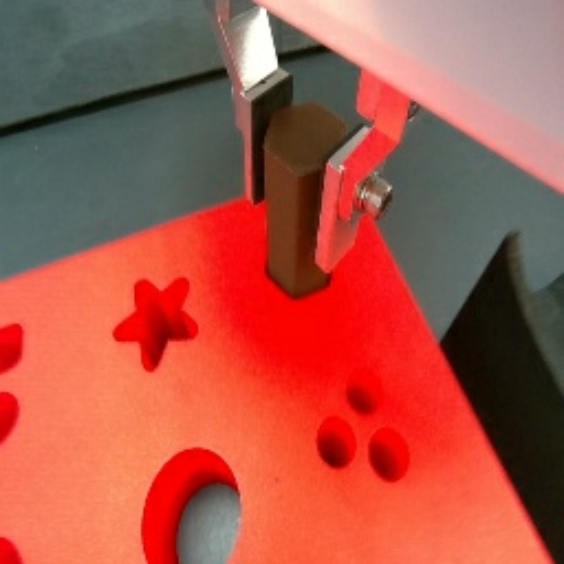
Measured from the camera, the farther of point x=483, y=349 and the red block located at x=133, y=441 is point x=483, y=349.
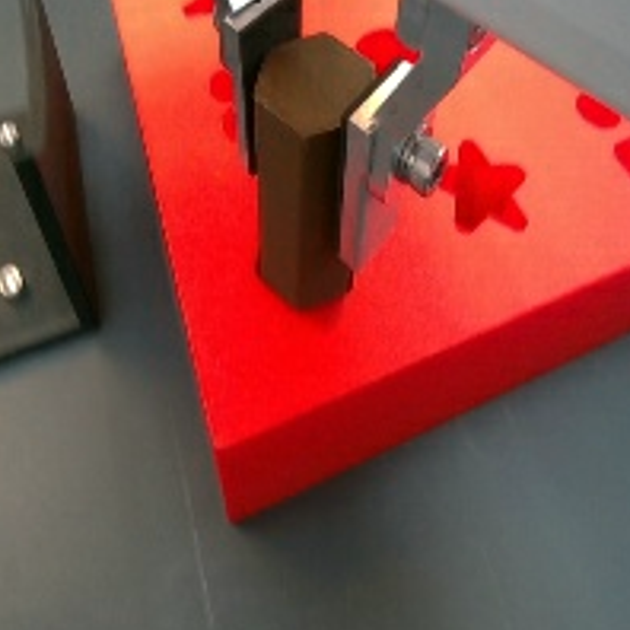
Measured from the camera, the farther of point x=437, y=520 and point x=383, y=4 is point x=383, y=4.
